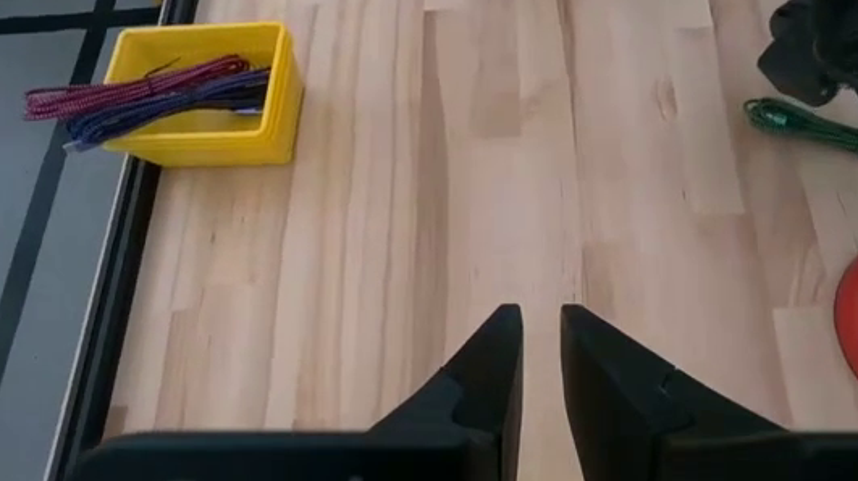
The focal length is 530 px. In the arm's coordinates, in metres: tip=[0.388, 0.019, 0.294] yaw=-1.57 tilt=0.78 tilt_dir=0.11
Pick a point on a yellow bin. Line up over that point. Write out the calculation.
Yellow bin: pixel (202, 138)
Where the gripper would land: (556, 434)
Error right in the image ≈ -0.271 m
Error up in the image ≈ 0.218 m
Image right, in the arm's axes = (cos(yaw), sin(yaw)) = (cos(-1.57), sin(-1.57)) = (0.001, -1.000)
Image up, in the arm's axes = (-sin(yaw), cos(yaw)) = (1.000, 0.001)
Move = error right × image right + error up × image up = -0.271 × (0.001, -1.000) + 0.218 × (1.000, 0.001) = (0.218, 0.271) m
Target = tip + move = (0.388, 0.019) + (0.218, 0.271) = (0.606, 0.290) m
Distance to move = √(0.218² + 0.271²) = 0.348 m
Already lined up (within 0.02 m)? 0.348 ≥ 0.02, so no
